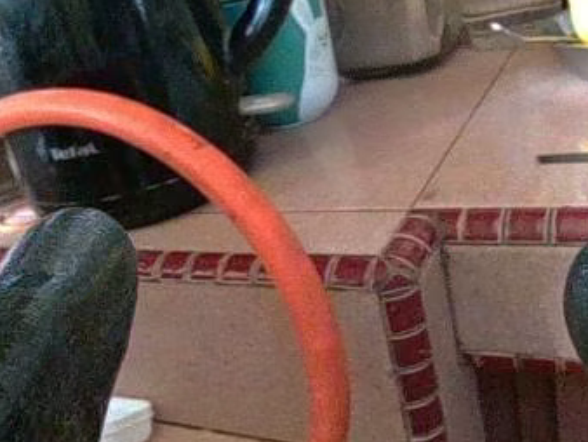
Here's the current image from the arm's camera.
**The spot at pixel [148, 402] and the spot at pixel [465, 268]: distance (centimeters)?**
19.9 cm.

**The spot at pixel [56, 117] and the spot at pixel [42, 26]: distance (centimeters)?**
6.5 cm.

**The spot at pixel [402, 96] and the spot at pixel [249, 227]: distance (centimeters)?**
29.2 cm.

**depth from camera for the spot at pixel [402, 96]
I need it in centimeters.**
52.4 cm.

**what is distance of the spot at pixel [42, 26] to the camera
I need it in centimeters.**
36.8 cm.

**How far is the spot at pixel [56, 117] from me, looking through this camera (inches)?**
13.2 in.

